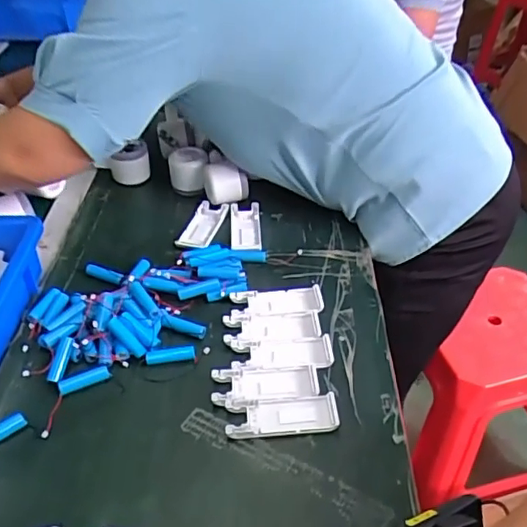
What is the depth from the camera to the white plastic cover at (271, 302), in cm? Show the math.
Edge pixels: (232, 301), (320, 291)
Real span across the view ≈ 10.3 cm
Apparent span = sqrt((320 - 232)^2 + (301 - 291)^2) = 89 px
Focal length ≈ 550 px
Distance from the camera = focal length * real span / apparent span = 550 * 10.3 / 89 = 63.7 cm
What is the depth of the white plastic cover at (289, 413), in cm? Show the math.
Edge pixels: (225, 427), (338, 412)
Real span across the view ≈ 10.7 cm
Apparent span = sqrt((338 - 225)^2 + (427 - 412)^2) = 114 px
Distance from the camera = focal length * real span / apparent span = 550 * 10.7 / 114 = 51.6 cm
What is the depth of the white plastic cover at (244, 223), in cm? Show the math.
Edge pixels: (252, 202), (255, 250)
Real span across the view ≈ 6.3 cm
Apparent span = sqrt((255 - 252)^2 + (250 - 202)^2) = 48 px
Distance from the camera = focal length * real span / apparent span = 550 * 6.3 / 48 = 72.2 cm
